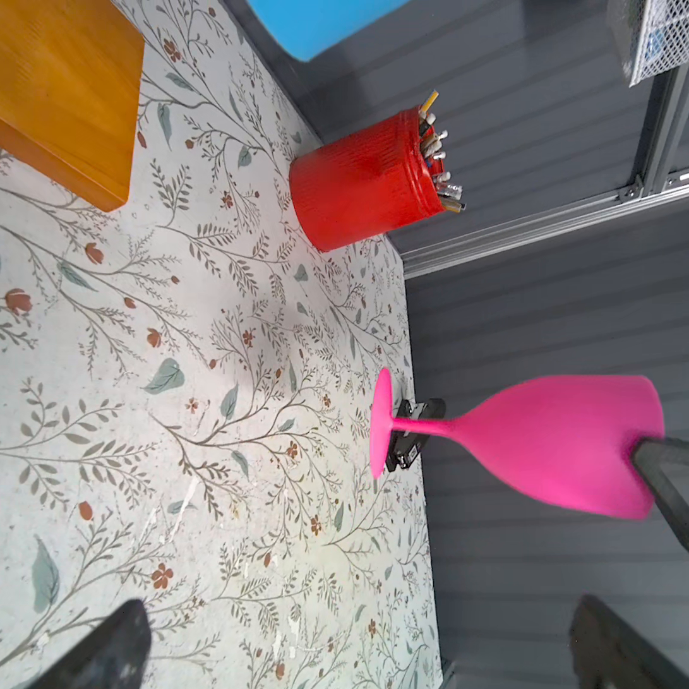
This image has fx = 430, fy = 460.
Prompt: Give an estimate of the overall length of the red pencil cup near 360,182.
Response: About 148 mm.

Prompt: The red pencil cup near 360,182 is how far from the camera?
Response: 446 mm from the camera.

